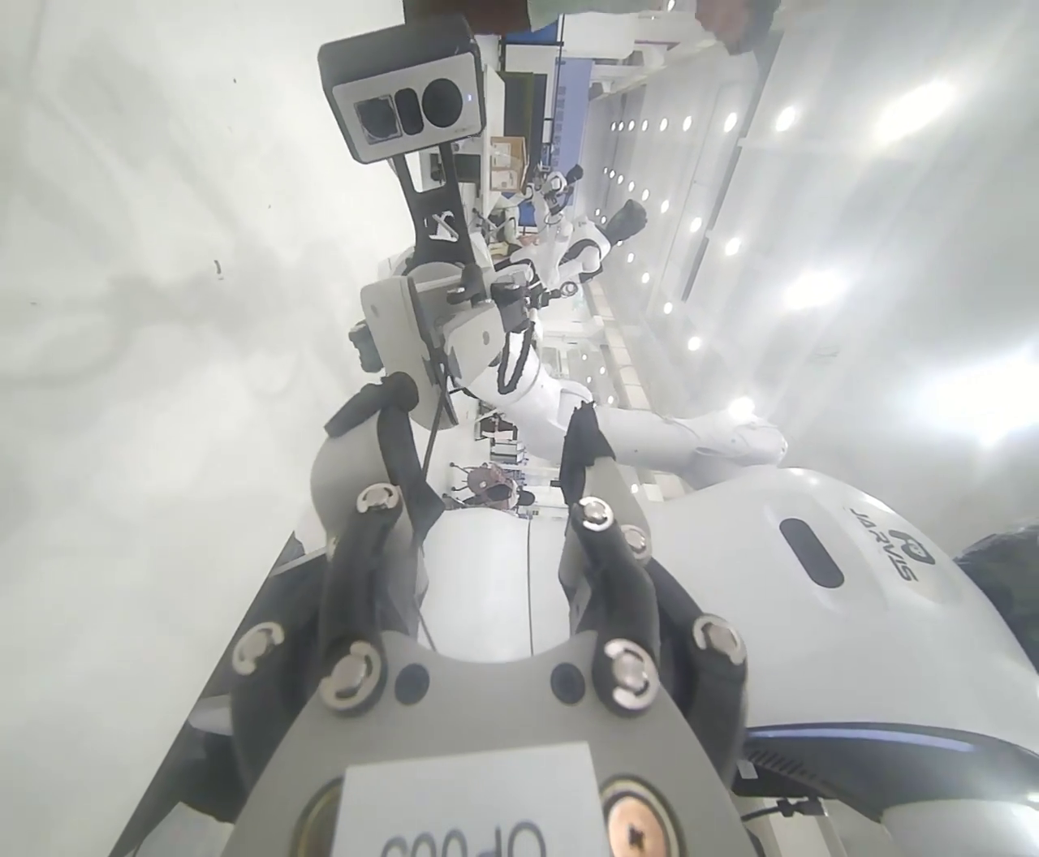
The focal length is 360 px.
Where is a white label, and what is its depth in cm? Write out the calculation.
Location: (470, 803)
Edge pixels: (338, 799), (598, 799)
Apparent span = 598 - 338 = 260 px
Actual span ≈ 3.2 cm
Depth = focal length * actual span / apparent span = 360 * 3.2 / 260 = 4.4 cm
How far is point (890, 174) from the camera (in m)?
3.404
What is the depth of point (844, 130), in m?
3.727
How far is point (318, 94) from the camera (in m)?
0.326
